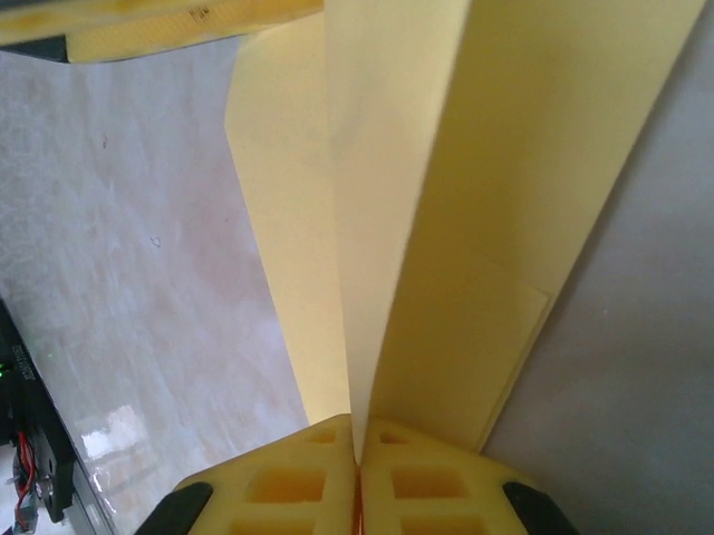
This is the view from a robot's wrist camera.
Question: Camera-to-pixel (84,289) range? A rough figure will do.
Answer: 22 centimetres

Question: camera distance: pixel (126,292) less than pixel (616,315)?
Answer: no

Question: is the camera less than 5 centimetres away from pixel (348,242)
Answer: no

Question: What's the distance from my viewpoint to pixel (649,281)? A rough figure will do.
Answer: 6 centimetres

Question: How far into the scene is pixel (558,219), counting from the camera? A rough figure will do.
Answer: 6 centimetres

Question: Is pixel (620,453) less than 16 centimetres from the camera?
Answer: yes

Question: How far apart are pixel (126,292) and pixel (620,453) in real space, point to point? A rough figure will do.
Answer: 18 centimetres

